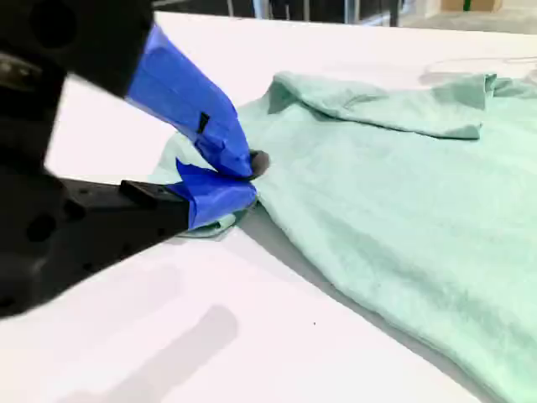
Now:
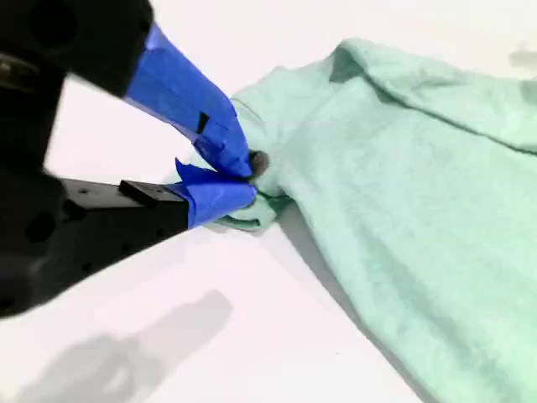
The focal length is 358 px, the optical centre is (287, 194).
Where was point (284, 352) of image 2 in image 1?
[263, 331]
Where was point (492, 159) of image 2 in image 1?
[423, 147]
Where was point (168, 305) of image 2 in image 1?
[132, 315]
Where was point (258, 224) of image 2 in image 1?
[220, 229]
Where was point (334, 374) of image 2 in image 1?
[317, 340]
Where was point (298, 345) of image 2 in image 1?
[276, 322]
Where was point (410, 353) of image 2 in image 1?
[387, 305]
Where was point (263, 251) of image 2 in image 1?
[228, 250]
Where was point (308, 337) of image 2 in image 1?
[285, 313]
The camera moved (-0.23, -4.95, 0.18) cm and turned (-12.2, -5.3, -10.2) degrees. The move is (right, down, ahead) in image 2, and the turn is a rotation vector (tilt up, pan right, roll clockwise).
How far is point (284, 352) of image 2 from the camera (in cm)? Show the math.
In image 1: (263, 331)
Lens distortion: too large to triangulate
Depth by eye ≈ 16.4 cm
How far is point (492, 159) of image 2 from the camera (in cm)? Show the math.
In image 1: (423, 147)
Lens distortion: small
Corrected for the turn = (423, 147) rotated by (12.2, 5.3, 10.2) degrees = (484, 93)
Disparity in y = 93 - 159 = -66 px
Pixels from centre = 93 - 194 = -101 px
Depth = (focal length · move down - pixels from centre · move ahead) / disparity = (358 · (-4.95) - (-101) · 0.18) / (-66) = (-1772.1 - (-18.18)) / (-66) = -1753.92 / (-66) = 26.6 cm
